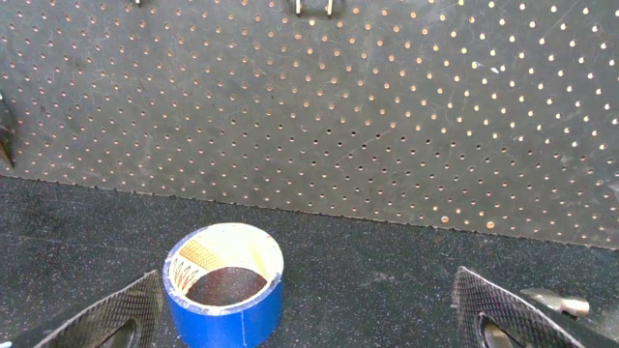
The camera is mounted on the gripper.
With respect to the tape roll at (224, 246), does a leftward slide of the gripper in the camera image move it away from it or toward it? Answer: toward it
If you stood beside the camera facing the same way as the lens, which side is the pegboard at (418, 112) on, right or left? Answer: right
